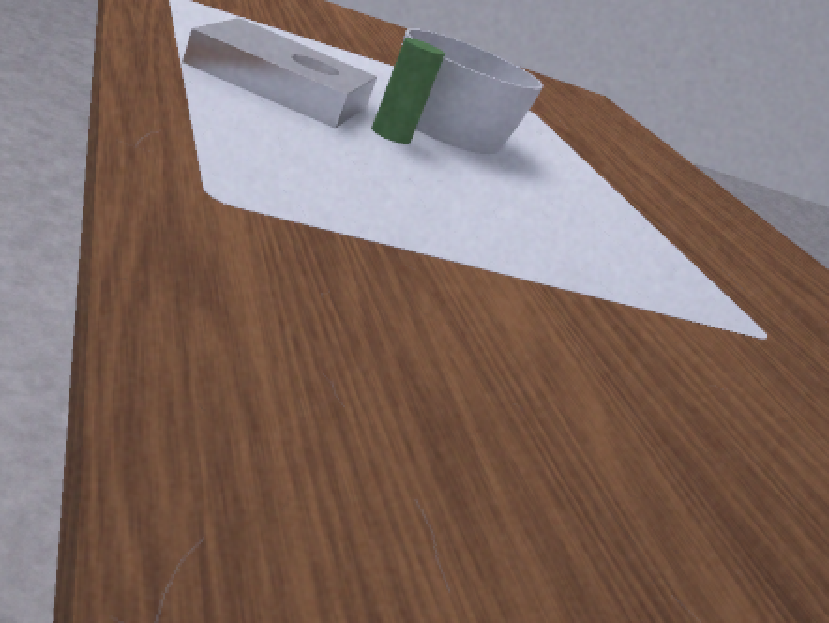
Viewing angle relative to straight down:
67°
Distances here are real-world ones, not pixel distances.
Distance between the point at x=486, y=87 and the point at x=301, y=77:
13.5 cm
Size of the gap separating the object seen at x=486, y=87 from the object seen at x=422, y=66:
1.8 cm
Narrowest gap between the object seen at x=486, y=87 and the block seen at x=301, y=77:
1.8 cm
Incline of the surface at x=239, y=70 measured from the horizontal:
90°
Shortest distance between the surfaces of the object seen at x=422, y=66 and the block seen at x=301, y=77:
1.6 cm
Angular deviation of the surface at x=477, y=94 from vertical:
9°
